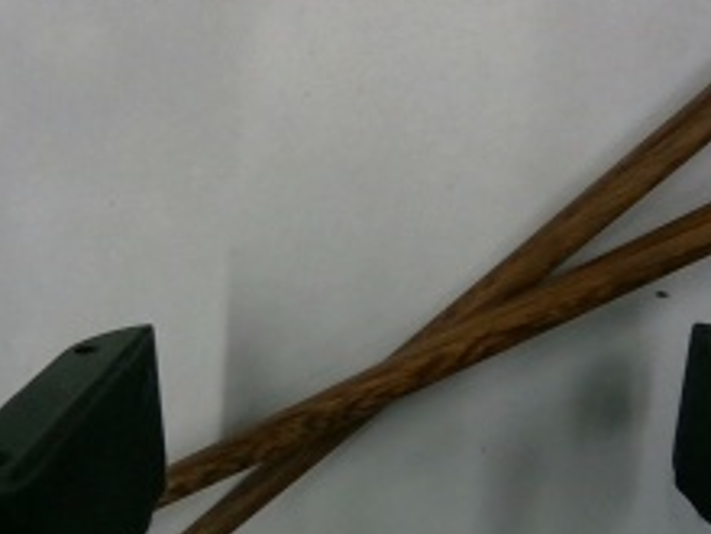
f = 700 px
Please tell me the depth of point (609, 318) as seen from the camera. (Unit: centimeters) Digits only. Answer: 11.0
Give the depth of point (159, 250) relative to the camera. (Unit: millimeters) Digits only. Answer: 120
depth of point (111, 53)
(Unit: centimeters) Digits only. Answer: 11.9
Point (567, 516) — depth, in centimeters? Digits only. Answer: 11.3
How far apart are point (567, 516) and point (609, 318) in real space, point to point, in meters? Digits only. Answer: 0.033
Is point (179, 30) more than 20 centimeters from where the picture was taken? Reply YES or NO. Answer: NO.
